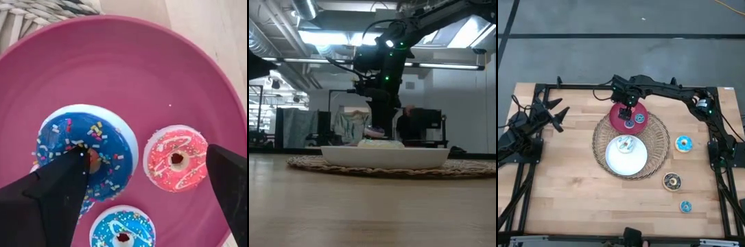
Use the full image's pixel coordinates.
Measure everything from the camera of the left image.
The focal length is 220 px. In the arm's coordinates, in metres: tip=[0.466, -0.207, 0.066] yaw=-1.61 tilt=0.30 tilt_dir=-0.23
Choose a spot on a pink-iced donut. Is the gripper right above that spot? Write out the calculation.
Pink-iced donut: pixel (176, 159)
Going straight down, the gripper lands at: (138, 142)
Offset right in the image ≈ 0.026 m
Offset up in the image ≈ -0.010 m
Image right, in the arm's axes = (cos(yaw), sin(yaw)) = (cos(-1.61), sin(-1.61)) = (-0.039, -0.999)
Image up, in the arm's axes = (-sin(yaw), cos(yaw)) = (0.999, -0.039)
Move = offset right × image right + offset up × image up = 0.026 × (-0.039, -0.999) + (-0.010) × (0.999, -0.039) = (-0.011, -0.026) m
New position = tip + move = (0.466, -0.207) + (-0.011, -0.026) = (0.455, -0.233) m
Length of the move = √((-0.011)² + (-0.026)²) = 0.028 m
Lined up (within 0.02 m)? 0.028 ≥ 0.02, so no
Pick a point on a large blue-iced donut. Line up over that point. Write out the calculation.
Large blue-iced donut: pixel (104, 147)
Going straight down, the gripper lands at: (138, 142)
Offset right in the image ≈ -0.021 m
Offset up in the image ≈ 0.009 m, ignoring height (the point only appears below the landing spot because of the viewpoint)
Image right, in the arm's axes = (cos(yaw), sin(yaw)) = (cos(-1.61), sin(-1.61)) = (-0.039, -0.999)
Image up, in the arm's axes = (-sin(yaw), cos(yaw)) = (0.999, -0.039)
Move = offset right × image right + offset up × image up = -0.021 × (-0.039, -0.999) + 0.009 × (0.999, -0.039) = (0.010, 0.021) m
New position = tip + move = (0.466, -0.207) + (0.010, 0.021) = (0.476, -0.186) m
Length of the move = √(0.010² + 0.021²) = 0.023 m
Already lined up (within 0.02 m)? 0.023 ≥ 0.02, so no
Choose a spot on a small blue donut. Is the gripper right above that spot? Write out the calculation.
Small blue donut: pixel (121, 233)
Going straight down, the gripper lands at: (138, 142)
Offset right in the image ≈ -0.014 m
Offset up in the image ≈ -0.064 m
Image right, in the arm's axes = (cos(yaw), sin(yaw)) = (cos(-1.61), sin(-1.61)) = (-0.039, -0.999)
Image up, in the arm's axes = (-sin(yaw), cos(yaw)) = (0.999, -0.039)
Move = offset right × image right + offset up × image up = -0.014 × (-0.039, -0.999) + (-0.064) × (0.999, -0.039) = (-0.063, 0.016) m
New position = tip + move = (0.466, -0.207) + (-0.063, 0.016) = (0.403, -0.191) m
Length of the move = √((-0.063)² + 0.016²) = 0.065 m
Lined up (within 0.02 m)? 0.065 ≥ 0.02, so no
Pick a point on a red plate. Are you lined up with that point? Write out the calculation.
Red plate: pixel (114, 61)
Going straight down, the gripper lands at: (138, 142)
Offset right in the image ≈ -0.017 m
Offset up in the image ≈ 0.058 m
Image right, in the arm's axes = (cos(yaw), sin(yaw)) = (cos(-1.61), sin(-1.61)) = (-0.039, -0.999)
Image up, in the arm's axes = (-sin(yaw), cos(yaw)) = (0.999, -0.039)
Move = offset right × image right + offset up × image up = -0.017 × (-0.039, -0.999) + 0.058 × (0.999, -0.039) = (0.059, 0.015) m
New position = tip + move = (0.466, -0.207) + (0.059, 0.015) = (0.525, -0.192) m
Length of the move = √(0.059² + 0.015²) = 0.061 m
Lined up (within 0.02 m)? 0.061 ≥ 0.02, so no
